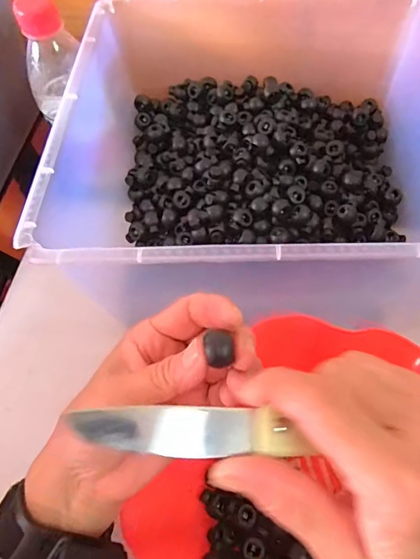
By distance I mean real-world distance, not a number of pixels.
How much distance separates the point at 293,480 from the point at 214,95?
14.90 inches

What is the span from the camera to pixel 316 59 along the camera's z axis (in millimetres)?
447

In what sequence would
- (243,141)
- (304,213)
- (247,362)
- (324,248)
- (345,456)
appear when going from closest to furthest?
1. (345,456)
2. (247,362)
3. (324,248)
4. (304,213)
5. (243,141)

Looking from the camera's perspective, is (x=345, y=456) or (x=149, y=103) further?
(x=149, y=103)

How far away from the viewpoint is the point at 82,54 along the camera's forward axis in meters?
0.354

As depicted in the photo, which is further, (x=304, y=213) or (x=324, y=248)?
(x=304, y=213)

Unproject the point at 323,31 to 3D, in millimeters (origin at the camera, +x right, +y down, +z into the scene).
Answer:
(114, -246, 430)

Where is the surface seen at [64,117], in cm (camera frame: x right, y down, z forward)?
(-10.1, -11.3, 31.6)

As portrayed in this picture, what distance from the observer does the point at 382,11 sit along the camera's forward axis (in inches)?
15.72

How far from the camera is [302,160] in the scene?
40.3 centimetres

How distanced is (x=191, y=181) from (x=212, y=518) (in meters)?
0.275

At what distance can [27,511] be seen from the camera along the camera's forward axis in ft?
0.797

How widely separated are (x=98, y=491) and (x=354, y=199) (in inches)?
12.00

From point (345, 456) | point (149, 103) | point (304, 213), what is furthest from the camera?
point (149, 103)

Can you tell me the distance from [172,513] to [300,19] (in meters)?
0.447

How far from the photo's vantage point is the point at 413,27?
0.387 metres

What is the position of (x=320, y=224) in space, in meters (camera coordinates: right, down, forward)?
(0.098, -0.048, 0.377)

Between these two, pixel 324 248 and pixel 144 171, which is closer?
pixel 324 248

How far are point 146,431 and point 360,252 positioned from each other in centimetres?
14.6

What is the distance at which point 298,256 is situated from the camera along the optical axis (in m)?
0.238

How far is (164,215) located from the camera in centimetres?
39.4

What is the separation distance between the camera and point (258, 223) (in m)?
0.375

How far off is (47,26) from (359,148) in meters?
0.296
